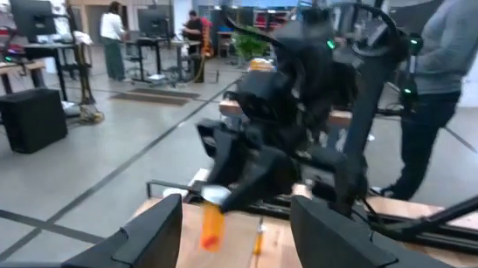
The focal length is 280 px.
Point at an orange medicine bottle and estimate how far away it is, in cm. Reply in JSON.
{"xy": [215, 193], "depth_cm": 26.3}
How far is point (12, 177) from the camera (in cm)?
244.4
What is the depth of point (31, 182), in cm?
237.9
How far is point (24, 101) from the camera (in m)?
2.705
